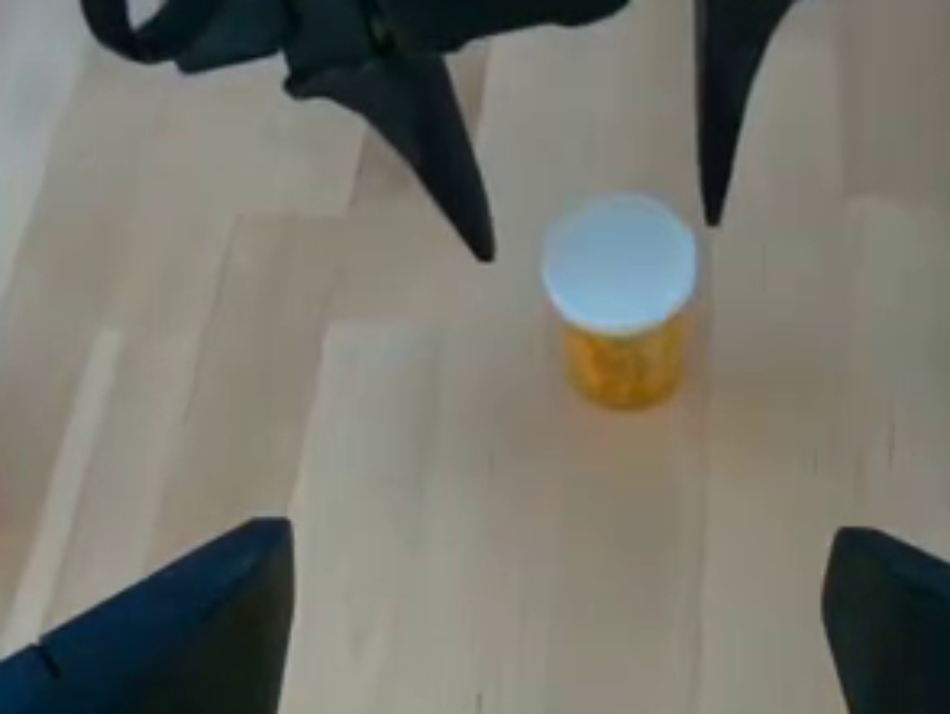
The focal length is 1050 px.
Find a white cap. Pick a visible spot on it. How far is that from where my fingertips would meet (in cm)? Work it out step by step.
Where the fingertips would meet: at (565, 577), depth ≈ 11.0 cm
White cap: at (622, 243), depth ≈ 31.1 cm
Forward = object depth - fingertip depth = 31.1 - 11.0 = 20.1 cm
Right of the fingertips ≈ 3.6 cm
Down from the fingertips ≈ -6.4 cm
Straight-line distance = √(forward² + right² + down²) = √(20.1² + 3.6² + (-6.4)²) = 21.4 cm
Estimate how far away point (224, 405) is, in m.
0.387
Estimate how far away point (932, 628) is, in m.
0.085
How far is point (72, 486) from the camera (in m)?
0.382
